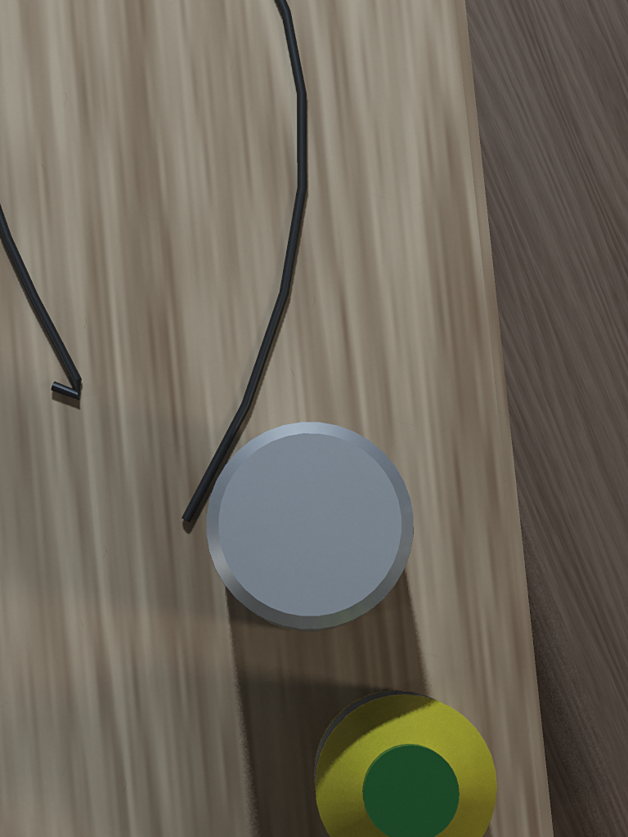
Is it the case that the bottle seen at (403,770) is closer to the camera than point (527,663)? Return a boolean.
True
Could you check which is nearer to the camera, point (114,756) or the can seen at (310,525)?
The can seen at (310,525)
The can seen at (310,525) from the bottle seen at (403,770), distance (metres)?
0.082 metres
point (496,257) or point (534,792) nearer to camera
Point (534,792)
What's the depth of point (213,471) in this frame (metres)?
0.819 metres
how far away is point (231,298) from the camera in this shot
[metres]
0.829 metres
